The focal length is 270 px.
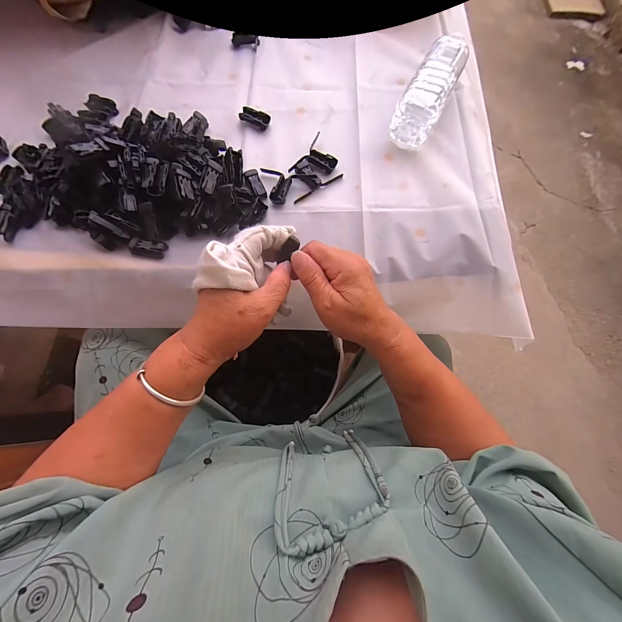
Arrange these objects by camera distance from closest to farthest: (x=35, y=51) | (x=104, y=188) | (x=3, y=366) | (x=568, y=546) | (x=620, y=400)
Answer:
(x=568, y=546) → (x=104, y=188) → (x=35, y=51) → (x=3, y=366) → (x=620, y=400)

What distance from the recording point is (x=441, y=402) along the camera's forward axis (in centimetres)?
25.5

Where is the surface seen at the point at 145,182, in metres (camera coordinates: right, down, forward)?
(-0.204, -0.158, 0.333)

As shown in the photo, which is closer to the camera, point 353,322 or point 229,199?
point 353,322

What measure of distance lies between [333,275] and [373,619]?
0.218 meters

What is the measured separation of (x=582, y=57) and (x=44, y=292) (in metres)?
2.243

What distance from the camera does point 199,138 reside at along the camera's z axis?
394 millimetres

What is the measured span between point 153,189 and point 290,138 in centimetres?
21.7

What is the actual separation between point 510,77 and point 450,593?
6.474ft

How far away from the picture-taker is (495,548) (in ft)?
0.512

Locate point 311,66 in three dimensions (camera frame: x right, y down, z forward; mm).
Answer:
(0, -424, 470)

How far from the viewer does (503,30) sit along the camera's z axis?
1.372m

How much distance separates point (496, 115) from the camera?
1251 mm

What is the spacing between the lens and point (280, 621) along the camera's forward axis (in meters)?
0.137

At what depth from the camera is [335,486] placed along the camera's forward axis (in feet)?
0.698

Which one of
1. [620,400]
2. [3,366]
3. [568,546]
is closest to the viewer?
[568,546]

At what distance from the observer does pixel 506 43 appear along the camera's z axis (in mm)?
1355

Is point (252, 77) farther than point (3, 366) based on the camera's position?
No

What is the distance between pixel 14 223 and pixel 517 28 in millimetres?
2157

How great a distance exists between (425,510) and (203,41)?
29.14 inches

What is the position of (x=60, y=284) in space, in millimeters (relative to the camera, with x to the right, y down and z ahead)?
(-324, -35, 350)

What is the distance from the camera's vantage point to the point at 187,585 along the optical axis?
0.144m

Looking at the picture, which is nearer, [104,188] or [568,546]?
[568,546]
